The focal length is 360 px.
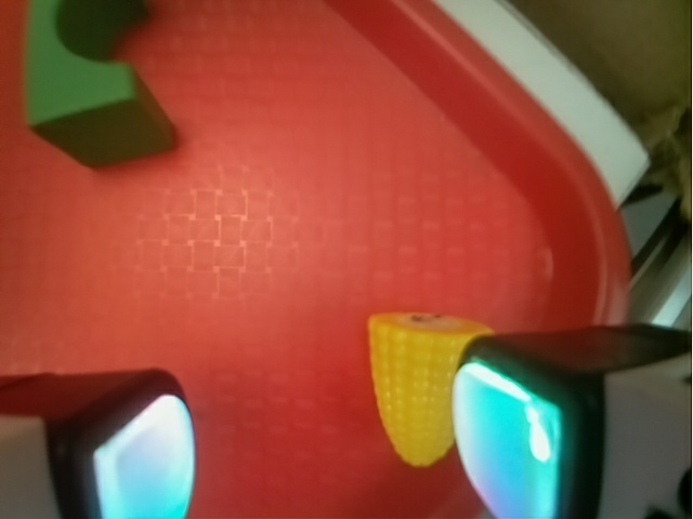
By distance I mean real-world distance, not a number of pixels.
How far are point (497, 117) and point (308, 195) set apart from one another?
6.5 centimetres

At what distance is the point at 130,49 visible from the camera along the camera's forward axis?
119 millimetres

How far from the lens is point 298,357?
0.373ft

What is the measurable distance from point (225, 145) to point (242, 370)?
0.074m

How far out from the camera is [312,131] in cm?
12.1

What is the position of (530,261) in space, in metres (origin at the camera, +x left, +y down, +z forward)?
(-0.069, -0.001, 0.120)

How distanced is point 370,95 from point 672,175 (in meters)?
0.121

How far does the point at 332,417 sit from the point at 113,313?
0.255 feet

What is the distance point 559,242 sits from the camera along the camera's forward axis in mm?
115

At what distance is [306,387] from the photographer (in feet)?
0.370

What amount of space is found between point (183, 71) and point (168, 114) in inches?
0.65

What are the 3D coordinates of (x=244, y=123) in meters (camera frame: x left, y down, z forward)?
(0.029, -0.048, 0.120)

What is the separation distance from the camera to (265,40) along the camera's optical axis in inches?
4.85

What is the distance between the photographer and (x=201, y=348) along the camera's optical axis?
0.112 metres

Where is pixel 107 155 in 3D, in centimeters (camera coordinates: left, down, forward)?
(7.1, -3.5, 11.0)

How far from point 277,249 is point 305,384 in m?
0.044

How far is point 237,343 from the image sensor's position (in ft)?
0.371

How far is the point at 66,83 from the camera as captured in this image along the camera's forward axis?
0.284 feet
